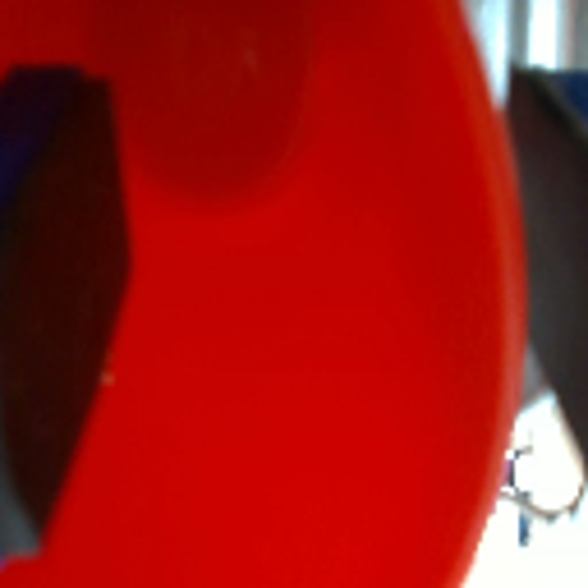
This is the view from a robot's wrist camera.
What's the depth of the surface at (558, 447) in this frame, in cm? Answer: About 26.9 cm
